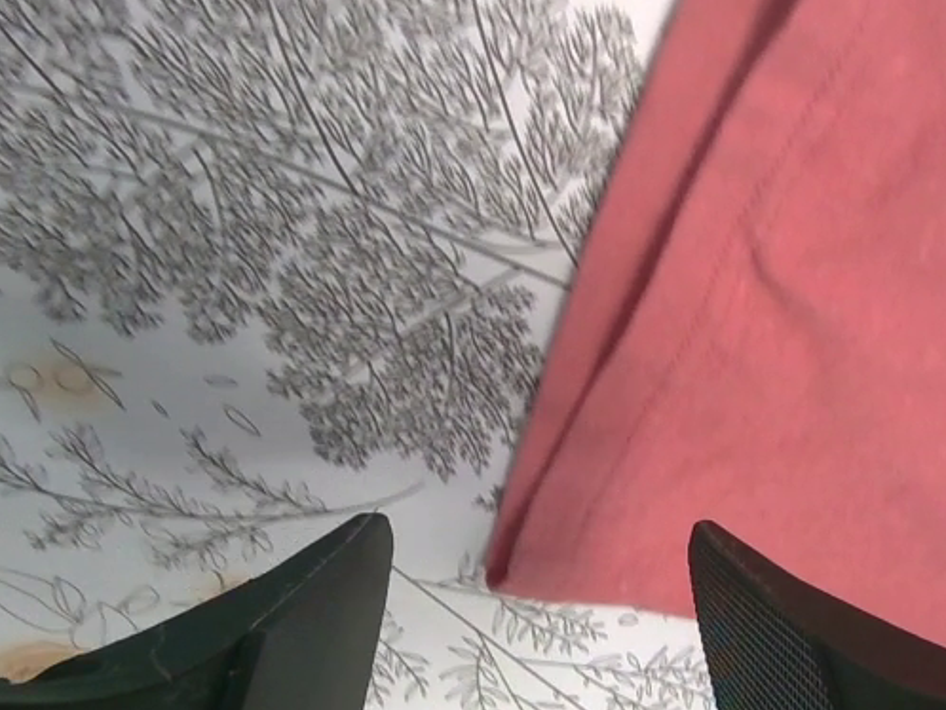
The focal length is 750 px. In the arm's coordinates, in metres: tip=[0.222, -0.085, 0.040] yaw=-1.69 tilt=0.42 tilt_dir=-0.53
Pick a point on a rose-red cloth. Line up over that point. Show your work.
Rose-red cloth: at (882, 365)
Where the gripper would land: (514, 467)
Offset right in the picture ≈ 0.086 m
Offset up in the picture ≈ 0.021 m
Picture right, in the arm's axes = (cos(yaw), sin(yaw)) = (cos(-1.69), sin(-1.69)) = (-0.119, -0.993)
Picture up, in the arm's axes = (-sin(yaw), cos(yaw)) = (0.993, -0.119)
Move = offset right · picture right + offset up · picture up = 0.086 · (-0.119, -0.993) + 0.021 · (0.993, -0.119) = (0.011, -0.088) m
Goal = tip + move = (0.222, -0.085) + (0.011, -0.088) = (0.233, -0.173) m
Length of the move = √(0.011² + (-0.088)²) = 0.089 m
Lined up already (within 0.02 m)? 0.089 ≥ 0.02, so no
